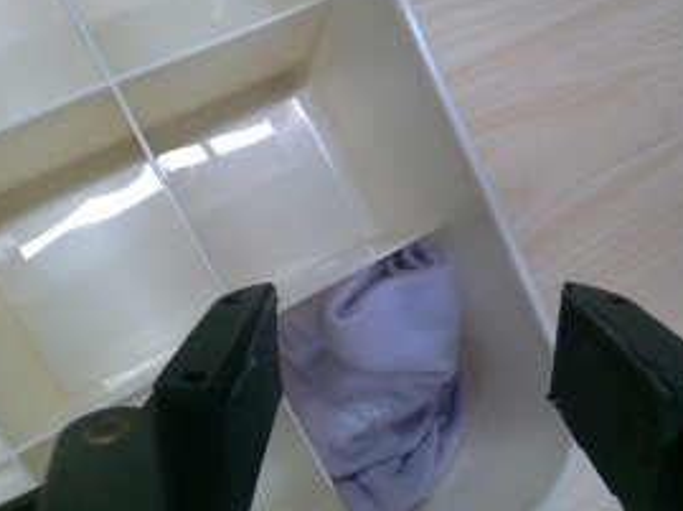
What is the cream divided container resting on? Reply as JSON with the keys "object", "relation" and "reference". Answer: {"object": "cream divided container", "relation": "on", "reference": "light wood-grain surface"}
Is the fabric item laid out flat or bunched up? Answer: The fabric item is bunched up, with folds in it.
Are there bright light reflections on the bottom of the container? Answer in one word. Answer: Yes
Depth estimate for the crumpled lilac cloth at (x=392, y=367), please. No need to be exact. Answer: 15 cm.
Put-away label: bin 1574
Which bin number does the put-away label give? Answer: The label gives bin 1574.
